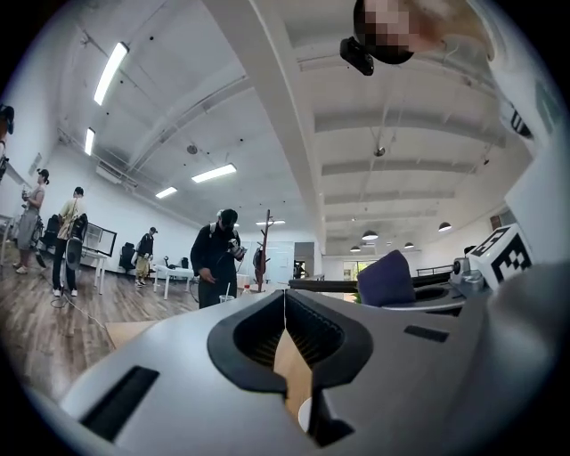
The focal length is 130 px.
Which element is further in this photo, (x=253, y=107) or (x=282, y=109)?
(x=253, y=107)

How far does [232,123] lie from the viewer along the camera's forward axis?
2205 millimetres

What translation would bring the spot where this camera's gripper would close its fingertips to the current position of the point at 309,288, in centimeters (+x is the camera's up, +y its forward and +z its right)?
(-39.5, 78.9, 17.6)

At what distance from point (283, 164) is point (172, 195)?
4.507 m

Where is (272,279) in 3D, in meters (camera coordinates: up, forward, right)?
(-2.035, 4.859, -0.403)

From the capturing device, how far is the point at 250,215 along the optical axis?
240.47 inches

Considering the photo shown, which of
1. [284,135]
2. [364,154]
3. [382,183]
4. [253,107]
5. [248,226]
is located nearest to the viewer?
[284,135]

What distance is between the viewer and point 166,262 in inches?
159.84

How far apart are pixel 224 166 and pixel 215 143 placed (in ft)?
3.172

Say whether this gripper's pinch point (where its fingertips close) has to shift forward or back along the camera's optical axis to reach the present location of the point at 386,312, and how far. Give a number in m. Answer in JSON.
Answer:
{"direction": "back", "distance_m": 0.059}

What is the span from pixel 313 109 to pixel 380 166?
2302 millimetres

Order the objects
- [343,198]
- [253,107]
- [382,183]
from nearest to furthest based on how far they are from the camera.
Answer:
1. [253,107]
2. [382,183]
3. [343,198]

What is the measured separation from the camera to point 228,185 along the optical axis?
13.835ft

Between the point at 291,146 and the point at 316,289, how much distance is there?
1205 millimetres

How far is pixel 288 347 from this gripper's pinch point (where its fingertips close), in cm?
54.7

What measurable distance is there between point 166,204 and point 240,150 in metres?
3.855

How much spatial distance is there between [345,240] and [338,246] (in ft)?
1.319

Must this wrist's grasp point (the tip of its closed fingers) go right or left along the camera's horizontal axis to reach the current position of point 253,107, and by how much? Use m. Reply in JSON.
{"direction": "left", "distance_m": 0.547}

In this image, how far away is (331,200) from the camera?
14.885 ft

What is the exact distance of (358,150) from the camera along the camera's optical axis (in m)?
2.734

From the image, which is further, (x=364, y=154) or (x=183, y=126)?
(x=364, y=154)

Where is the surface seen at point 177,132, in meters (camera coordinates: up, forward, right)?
(1.936, 2.026, -2.199)

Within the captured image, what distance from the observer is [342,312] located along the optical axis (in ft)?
0.205

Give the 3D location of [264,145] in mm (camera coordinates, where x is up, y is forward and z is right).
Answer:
(1820, 2796, -426)

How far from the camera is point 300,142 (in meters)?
1.080

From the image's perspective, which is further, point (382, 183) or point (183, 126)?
point (382, 183)

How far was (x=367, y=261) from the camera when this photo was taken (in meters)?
5.255
